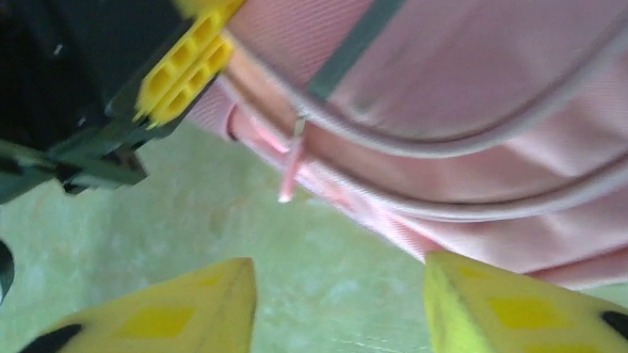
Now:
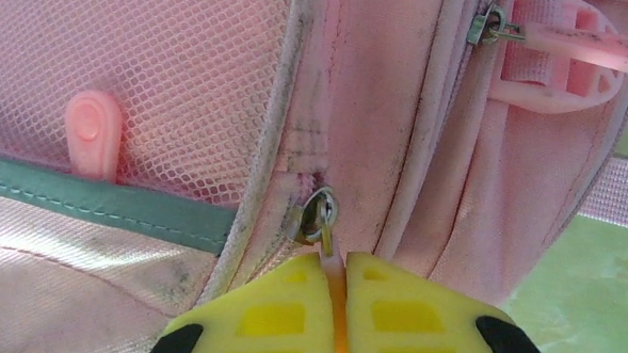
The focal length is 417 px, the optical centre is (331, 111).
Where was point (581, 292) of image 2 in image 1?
out of view
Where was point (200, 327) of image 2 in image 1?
on the gripper
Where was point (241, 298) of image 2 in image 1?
on the gripper
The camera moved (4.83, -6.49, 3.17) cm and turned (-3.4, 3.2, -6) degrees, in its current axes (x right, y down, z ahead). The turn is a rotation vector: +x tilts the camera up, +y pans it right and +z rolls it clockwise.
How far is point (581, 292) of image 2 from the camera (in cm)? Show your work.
In image 1: out of view, so can't triangulate
Depth: about 16.2 cm
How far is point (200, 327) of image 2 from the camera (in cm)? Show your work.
In image 1: it moves with the camera, so can't triangulate
Depth: about 6.3 cm
